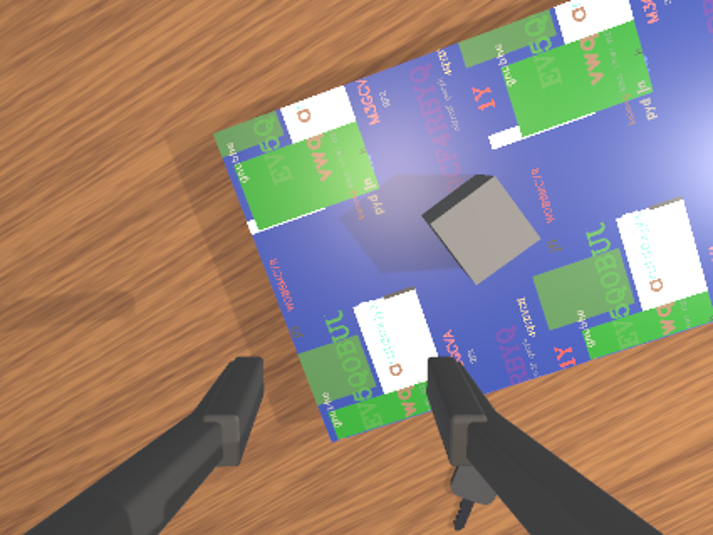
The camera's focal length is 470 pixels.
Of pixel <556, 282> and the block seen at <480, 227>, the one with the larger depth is pixel <556, 282>.
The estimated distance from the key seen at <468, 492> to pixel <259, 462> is 11.3 centimetres.
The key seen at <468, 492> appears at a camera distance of 26.4 centimetres.
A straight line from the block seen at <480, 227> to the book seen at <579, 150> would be 6.5 centimetres long.
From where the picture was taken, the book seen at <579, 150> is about 20.2 centimetres away.
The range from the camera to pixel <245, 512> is 27.3 centimetres.
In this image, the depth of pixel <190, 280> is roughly 24.4 centimetres.
